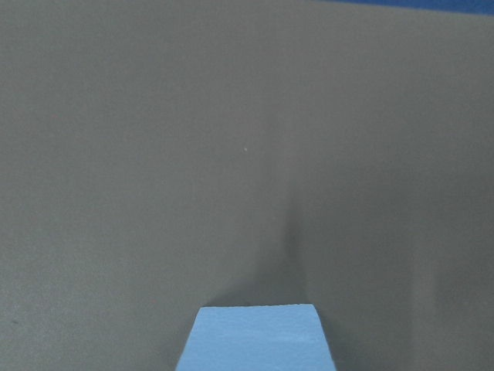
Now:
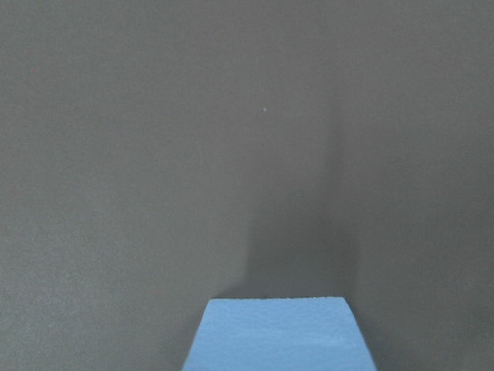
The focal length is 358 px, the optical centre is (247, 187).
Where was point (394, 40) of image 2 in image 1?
[348, 95]
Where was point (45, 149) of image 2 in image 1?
[62, 181]
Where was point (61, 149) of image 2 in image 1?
[75, 181]
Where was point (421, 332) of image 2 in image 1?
[378, 333]
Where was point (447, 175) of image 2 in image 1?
[394, 202]
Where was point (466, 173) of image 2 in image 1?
[409, 200]
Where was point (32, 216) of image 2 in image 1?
[48, 237]
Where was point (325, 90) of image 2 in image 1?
[294, 134]
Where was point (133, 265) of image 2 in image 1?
[135, 278]
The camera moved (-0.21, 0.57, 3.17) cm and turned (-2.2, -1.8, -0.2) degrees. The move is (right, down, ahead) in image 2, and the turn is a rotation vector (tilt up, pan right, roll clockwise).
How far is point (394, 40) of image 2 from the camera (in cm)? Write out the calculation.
Match in image 1: (348, 95)
Lens distortion: small
Corrected for the turn = (348, 95) rotated by (2.2, 1.8, 0.2) degrees = (362, 80)
Disparity in y = 80 - 40 = 40 px
Pixels from centre = 80 - 187 = -107 px
Depth = (focal length * move down - pixels from centre * move ahead) / disparity = (358 * 0.57 - (-107) * 3.17) / 40 = (204.06 - (-339.19)) / 40 = 543.25 / 40 = 13.6 cm
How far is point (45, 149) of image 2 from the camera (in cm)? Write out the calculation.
Match in image 1: (62, 181)
Lens distortion: small
Corrected for the turn = (62, 181) rotated by (2.2, 1.8, 0.2) degrees = (76, 167)
Disparity in x = 76 - 45 = 31 px
Pixels from centre = 76 - 247 = -171 px
Depth = (focal length * move right - pixels from centre * move ahead) / disparity = (358 * (-0.21) - (-171) * 3.17) / 31 = (-75.18 - (-542.07)) / 31 = 466.89 / 31 = 15.1 cm
